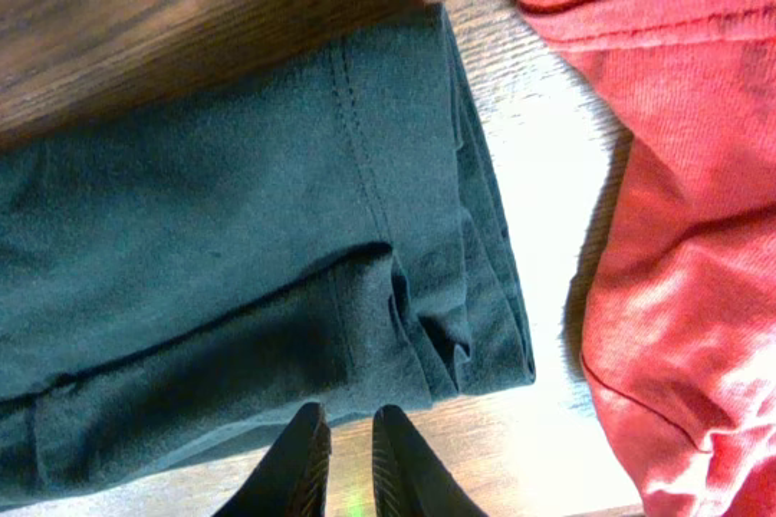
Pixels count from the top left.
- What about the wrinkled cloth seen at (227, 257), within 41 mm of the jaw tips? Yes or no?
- no
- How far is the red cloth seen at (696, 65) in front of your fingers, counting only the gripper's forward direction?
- 1.2 in
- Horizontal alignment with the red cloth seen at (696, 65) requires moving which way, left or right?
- right
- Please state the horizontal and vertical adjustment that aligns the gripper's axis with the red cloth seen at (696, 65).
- right by 2.8 in / up by 2.7 in
